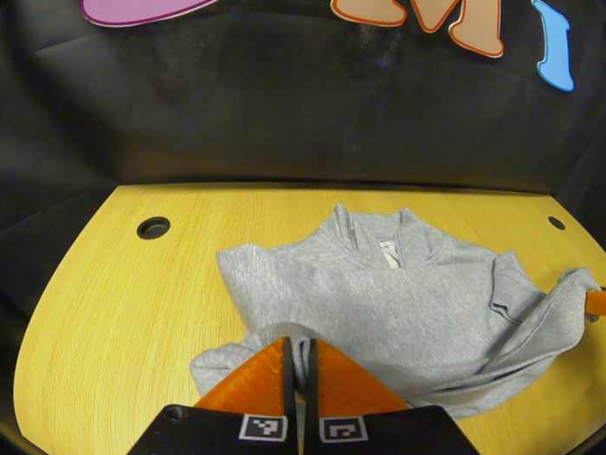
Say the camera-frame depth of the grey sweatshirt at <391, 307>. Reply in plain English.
Close to 274 mm.
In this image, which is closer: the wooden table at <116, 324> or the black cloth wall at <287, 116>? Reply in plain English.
That would be the wooden table.
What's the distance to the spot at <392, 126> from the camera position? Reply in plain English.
Depth: 388 mm.
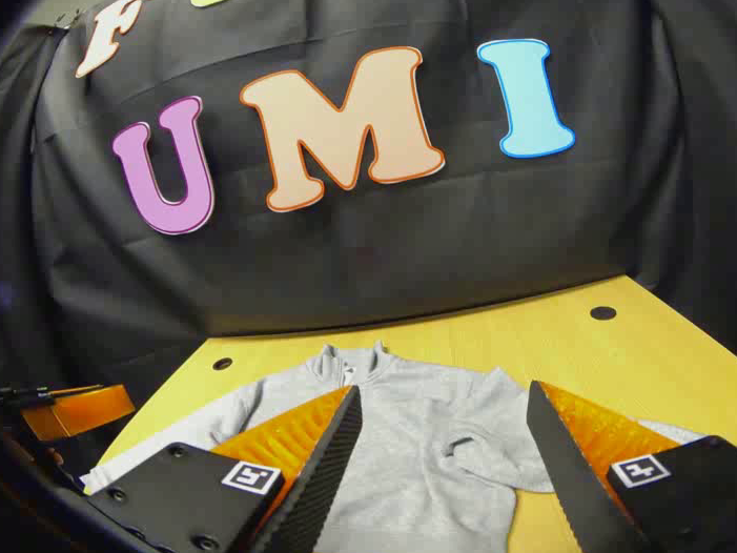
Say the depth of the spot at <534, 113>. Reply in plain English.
Close to 539 mm.
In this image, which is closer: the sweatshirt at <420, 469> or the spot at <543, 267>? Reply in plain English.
That would be the sweatshirt at <420, 469>.
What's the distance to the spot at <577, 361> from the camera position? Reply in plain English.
Depth: 453 mm.
